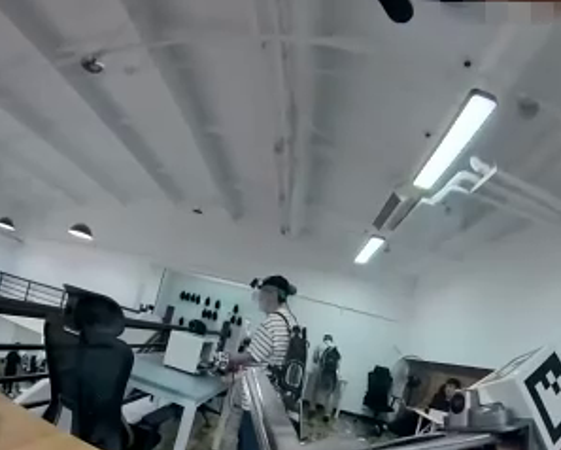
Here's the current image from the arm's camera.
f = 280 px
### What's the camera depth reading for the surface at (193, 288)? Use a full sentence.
Seen from the camera, the surface at (193, 288) lies at a depth of 18.7 ft.

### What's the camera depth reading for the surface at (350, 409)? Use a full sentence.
Seen from the camera, the surface at (350, 409) lies at a depth of 15.8 ft.

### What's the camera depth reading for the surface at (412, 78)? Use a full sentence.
Seen from the camera, the surface at (412, 78) lies at a depth of 8.2 ft.

